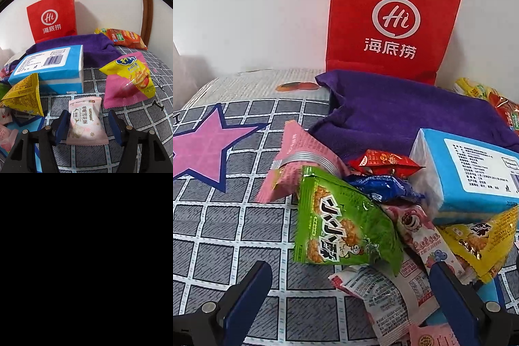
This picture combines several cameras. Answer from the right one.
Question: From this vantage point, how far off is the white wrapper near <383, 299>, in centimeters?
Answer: 11.3 centimeters

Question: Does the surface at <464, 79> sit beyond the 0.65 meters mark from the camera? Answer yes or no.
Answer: No

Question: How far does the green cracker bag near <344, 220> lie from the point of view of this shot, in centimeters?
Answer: 13.0 centimeters

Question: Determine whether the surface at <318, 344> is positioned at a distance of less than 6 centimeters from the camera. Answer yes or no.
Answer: No

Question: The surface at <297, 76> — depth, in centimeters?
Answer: 40.9 centimeters

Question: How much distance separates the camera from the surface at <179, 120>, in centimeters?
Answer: 26.8 centimeters

